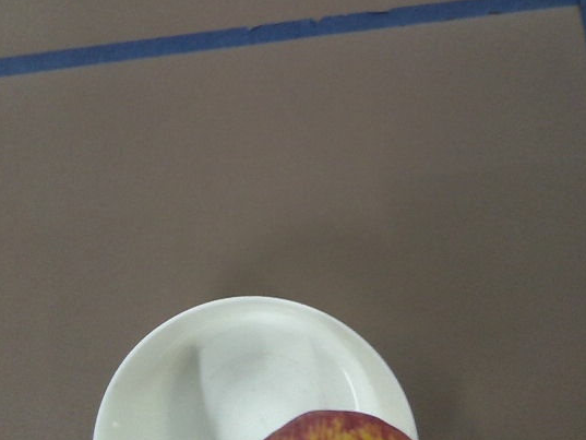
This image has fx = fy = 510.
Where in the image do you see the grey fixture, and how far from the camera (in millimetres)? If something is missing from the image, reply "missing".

missing

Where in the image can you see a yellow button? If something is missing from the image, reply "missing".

missing

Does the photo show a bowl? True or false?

True.

